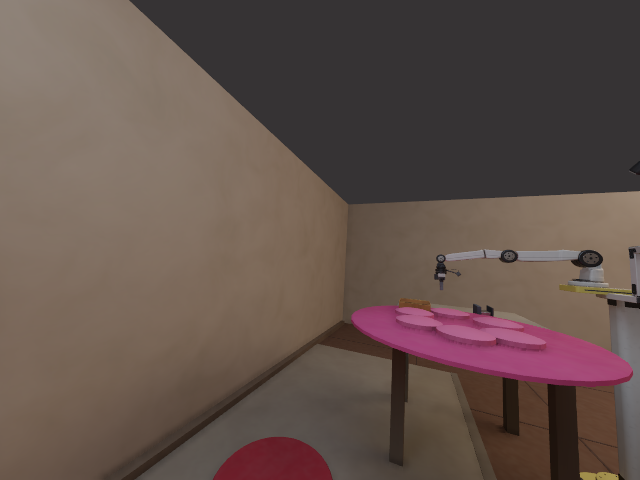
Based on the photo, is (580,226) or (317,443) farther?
(580,226)

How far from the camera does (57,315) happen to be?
2.813ft

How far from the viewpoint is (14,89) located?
75.7 cm

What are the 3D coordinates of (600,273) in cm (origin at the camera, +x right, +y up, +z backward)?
(137.4, -16.4, -111.4)

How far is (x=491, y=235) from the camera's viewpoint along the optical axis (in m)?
3.419

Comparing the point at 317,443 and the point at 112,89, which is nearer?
the point at 112,89

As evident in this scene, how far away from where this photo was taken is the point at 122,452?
105.6cm

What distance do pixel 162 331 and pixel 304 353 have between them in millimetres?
1735

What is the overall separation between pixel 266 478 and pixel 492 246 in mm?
3805

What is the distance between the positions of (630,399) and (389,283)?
9.459 ft

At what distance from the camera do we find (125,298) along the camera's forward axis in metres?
1.056

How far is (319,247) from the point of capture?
312.6 cm

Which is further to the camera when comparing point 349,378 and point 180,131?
point 349,378

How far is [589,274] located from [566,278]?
2749 mm

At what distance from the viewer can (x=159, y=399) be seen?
3.953 ft

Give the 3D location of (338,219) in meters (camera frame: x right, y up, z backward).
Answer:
(0.313, 0.347, -3.847)

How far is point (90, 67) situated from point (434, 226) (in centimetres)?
400.8

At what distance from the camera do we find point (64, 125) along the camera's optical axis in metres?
0.865

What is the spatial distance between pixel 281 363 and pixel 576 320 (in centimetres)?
378.1

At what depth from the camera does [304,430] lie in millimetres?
1412

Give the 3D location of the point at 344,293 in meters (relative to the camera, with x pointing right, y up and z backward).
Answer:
(0.452, -0.987, -4.196)

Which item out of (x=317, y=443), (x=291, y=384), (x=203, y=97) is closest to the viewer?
(x=317, y=443)

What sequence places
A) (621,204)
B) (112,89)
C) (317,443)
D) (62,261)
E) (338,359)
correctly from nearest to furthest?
(62,261), (112,89), (317,443), (338,359), (621,204)
